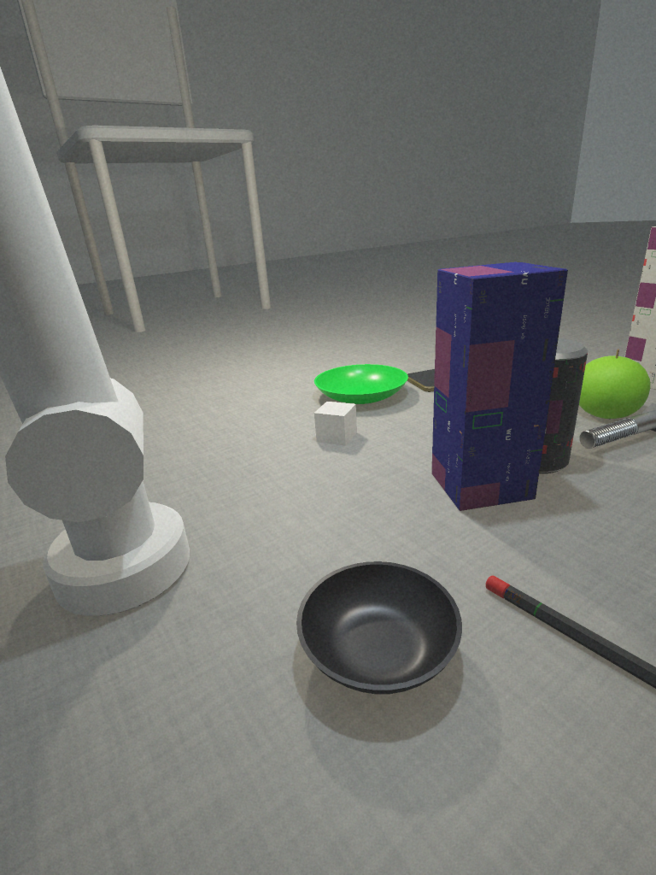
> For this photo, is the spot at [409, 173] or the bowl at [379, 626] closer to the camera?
bowl at [379, 626]
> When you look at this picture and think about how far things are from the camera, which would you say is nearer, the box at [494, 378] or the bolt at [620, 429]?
box
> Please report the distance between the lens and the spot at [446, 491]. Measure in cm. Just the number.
44.5
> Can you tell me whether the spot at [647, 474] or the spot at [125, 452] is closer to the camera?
spot at [125, 452]
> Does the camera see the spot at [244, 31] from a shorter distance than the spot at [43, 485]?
no
